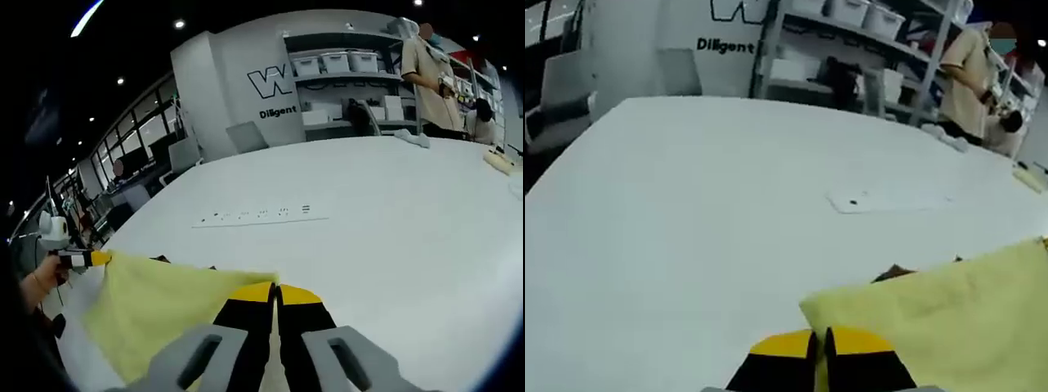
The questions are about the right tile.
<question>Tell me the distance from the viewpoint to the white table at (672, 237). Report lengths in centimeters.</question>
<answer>About 23.1 cm.</answer>
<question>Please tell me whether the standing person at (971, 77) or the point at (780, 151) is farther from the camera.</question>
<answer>The standing person at (971, 77).</answer>
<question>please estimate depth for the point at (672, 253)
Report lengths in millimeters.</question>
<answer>About 214 mm.</answer>
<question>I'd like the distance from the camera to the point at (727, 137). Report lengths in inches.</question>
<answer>About 18.5 in.</answer>
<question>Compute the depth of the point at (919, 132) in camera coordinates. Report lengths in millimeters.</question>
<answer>About 942 mm.</answer>
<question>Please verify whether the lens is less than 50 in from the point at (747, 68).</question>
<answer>No.</answer>
